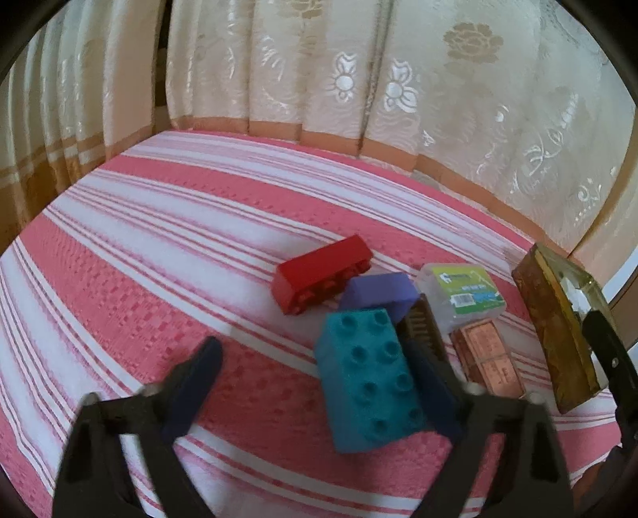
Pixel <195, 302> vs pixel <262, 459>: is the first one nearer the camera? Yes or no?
no

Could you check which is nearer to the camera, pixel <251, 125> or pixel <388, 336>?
pixel <388, 336>

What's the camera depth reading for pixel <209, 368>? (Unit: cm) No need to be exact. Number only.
9

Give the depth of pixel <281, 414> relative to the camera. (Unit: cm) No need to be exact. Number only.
11

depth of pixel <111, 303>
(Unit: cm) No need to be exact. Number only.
13

